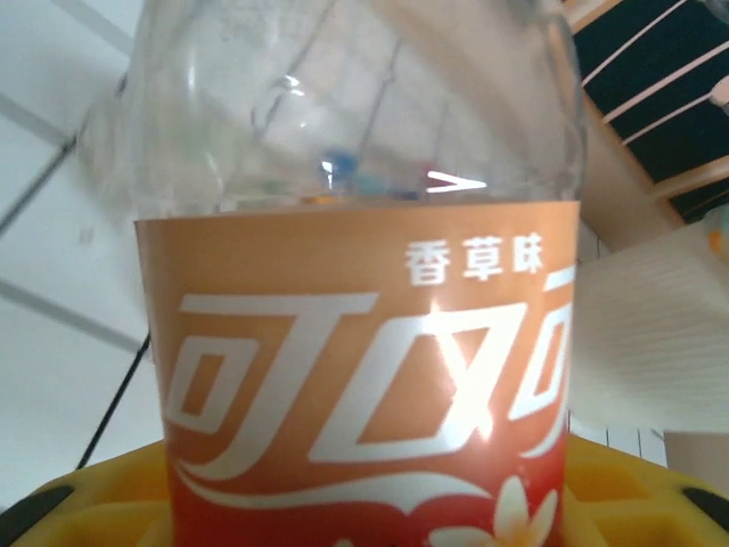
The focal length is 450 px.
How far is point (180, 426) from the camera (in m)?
0.06
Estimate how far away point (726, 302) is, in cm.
41.6
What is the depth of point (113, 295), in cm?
28.2
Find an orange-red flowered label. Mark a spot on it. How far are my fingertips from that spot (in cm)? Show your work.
Where the fingertips would meet: pixel (369, 440), depth ≈ 9.4 cm
Orange-red flowered label: pixel (362, 369), depth ≈ 5.3 cm
Ahead = object depth − fingertip depth = 5.3 − 9.4 = -4.1 cm
Right of the fingertips ≈ -0.1 cm
Down from the fingertips ≈ -2.3 cm
Straight-line distance = √(ahead² + right² + down²) = √((-4.1)² + (-0.1)² + (-2.3)²) = 4.7 cm
